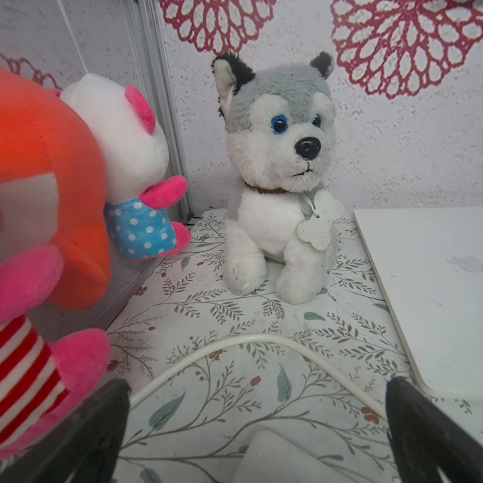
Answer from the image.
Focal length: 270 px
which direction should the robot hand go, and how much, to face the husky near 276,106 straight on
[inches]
right by 0.4, then up by 3.1
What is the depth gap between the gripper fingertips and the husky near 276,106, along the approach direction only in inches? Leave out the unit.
7.1
